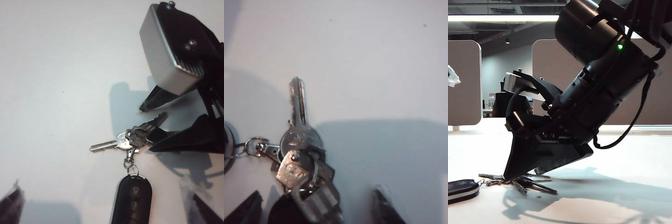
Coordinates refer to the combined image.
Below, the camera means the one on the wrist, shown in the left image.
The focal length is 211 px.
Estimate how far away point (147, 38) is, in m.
0.142
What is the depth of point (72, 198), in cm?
21.6
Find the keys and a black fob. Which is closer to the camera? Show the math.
Keys: at (130, 137), depth: about 24.3 cm
Black fob: at (130, 203), depth: about 20.4 cm
Compare the depths: 20.4 < 24.3
Answer: black fob
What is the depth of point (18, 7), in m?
0.324
